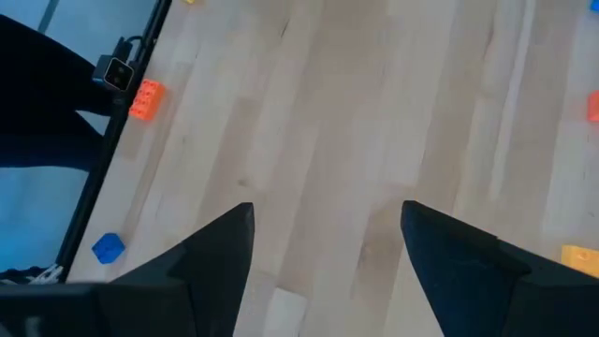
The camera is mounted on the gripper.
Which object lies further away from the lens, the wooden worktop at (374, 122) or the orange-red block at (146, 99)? The orange-red block.
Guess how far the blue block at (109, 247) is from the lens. ~44.2 centimetres.
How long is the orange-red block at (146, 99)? ~6.5 centimetres.
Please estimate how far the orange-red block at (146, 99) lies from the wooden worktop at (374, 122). ~35.8 centimetres.
